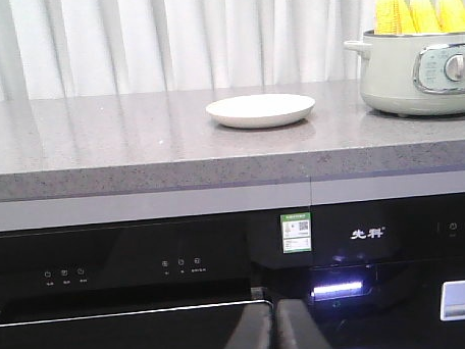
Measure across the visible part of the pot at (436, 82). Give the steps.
Physical span ≈ 12.4 cm
Edge pixels: (433, 34), (438, 114)
Apparent span = sqrt((438 - 433)^2 + (114 - 34)^2) = 80 px
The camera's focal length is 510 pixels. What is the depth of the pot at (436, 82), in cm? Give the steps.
Distance = focal length * physical span / apparent span = 510 * 12.4 / 80 = 79.0 cm
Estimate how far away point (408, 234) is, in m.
0.792
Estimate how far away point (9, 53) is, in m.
1.265
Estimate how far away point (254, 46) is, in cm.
127.3
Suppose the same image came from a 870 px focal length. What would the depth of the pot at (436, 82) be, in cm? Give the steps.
Distance = focal length * physical span / apparent span = 870 * 12.4 / 80 = 134.8 cm
